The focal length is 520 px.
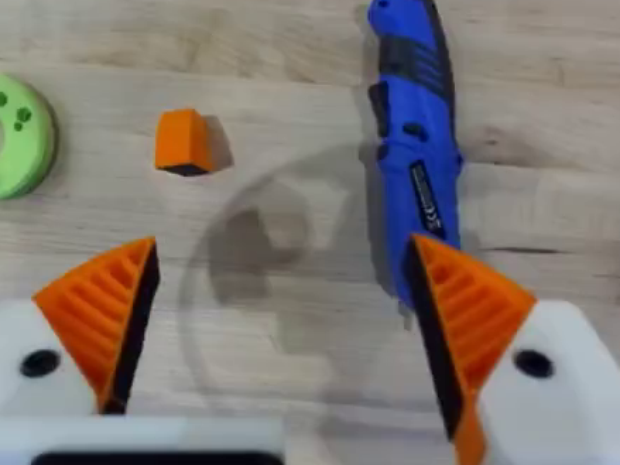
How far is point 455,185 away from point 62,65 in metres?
0.282

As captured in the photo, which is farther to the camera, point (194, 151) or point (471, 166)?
point (471, 166)

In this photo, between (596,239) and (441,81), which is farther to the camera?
(596,239)

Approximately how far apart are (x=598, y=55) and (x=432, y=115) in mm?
140

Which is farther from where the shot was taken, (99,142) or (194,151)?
(99,142)

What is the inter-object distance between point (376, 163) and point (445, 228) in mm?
71

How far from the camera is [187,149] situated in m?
0.278

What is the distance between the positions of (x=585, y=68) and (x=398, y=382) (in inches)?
10.10

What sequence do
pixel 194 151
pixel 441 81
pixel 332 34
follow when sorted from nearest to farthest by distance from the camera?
pixel 194 151 < pixel 441 81 < pixel 332 34

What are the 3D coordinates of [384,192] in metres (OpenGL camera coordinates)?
(0.049, 0.026, -0.343)

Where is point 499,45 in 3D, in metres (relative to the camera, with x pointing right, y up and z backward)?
(0.131, 0.130, -0.369)

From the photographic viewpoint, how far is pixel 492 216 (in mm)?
375

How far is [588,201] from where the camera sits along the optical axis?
0.378m

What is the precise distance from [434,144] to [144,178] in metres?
0.198

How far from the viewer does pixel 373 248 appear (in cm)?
37.1

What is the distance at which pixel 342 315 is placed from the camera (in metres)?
0.373

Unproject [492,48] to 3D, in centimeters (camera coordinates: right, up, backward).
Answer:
(12.7, 12.8, -36.8)

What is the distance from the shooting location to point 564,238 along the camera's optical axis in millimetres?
378

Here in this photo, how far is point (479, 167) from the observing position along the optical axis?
372 mm

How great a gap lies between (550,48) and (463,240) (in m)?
0.147

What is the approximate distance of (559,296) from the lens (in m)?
0.381

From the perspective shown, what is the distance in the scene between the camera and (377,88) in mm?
339

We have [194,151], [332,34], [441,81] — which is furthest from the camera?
[332,34]
